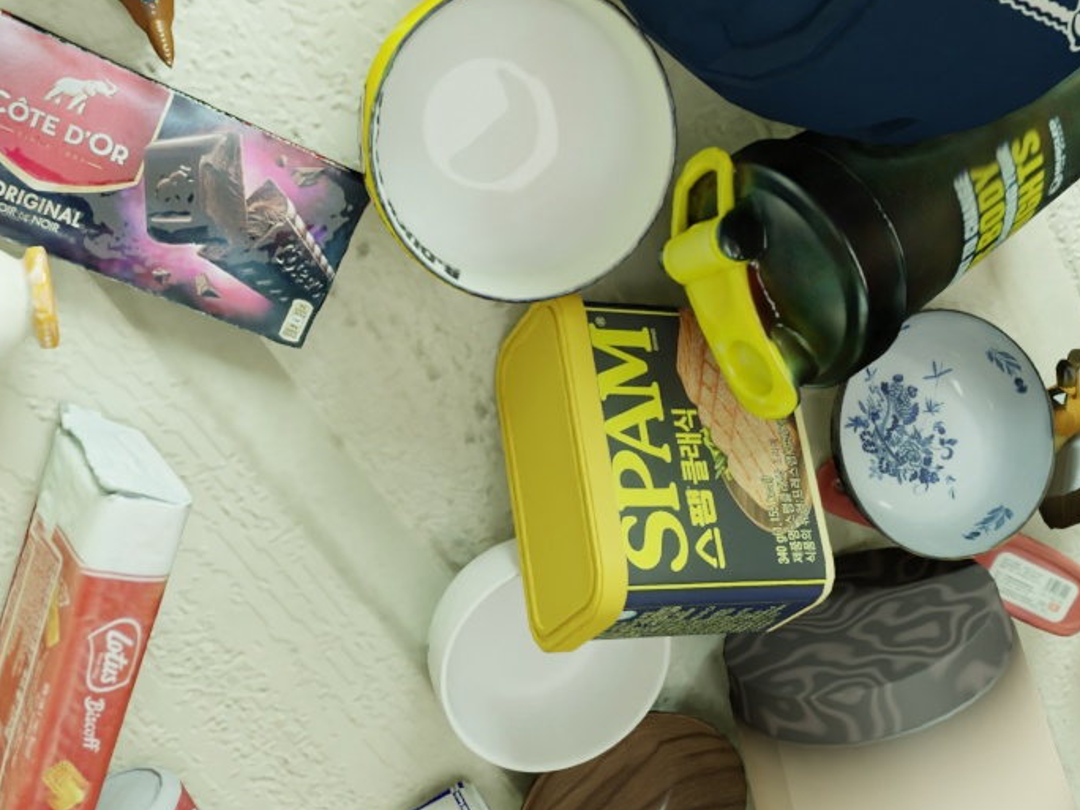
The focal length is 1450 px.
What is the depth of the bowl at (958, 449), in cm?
67.6
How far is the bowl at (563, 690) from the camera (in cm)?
63.9
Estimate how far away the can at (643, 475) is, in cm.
58.8
